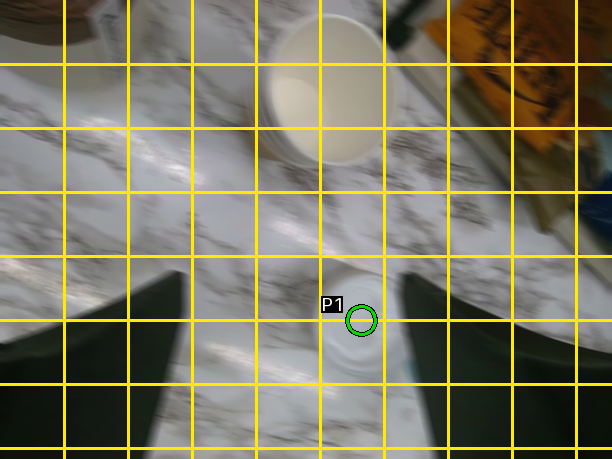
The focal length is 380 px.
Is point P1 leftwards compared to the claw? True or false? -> false
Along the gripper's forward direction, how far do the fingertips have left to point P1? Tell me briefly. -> Approx. 7.3 centimetres.
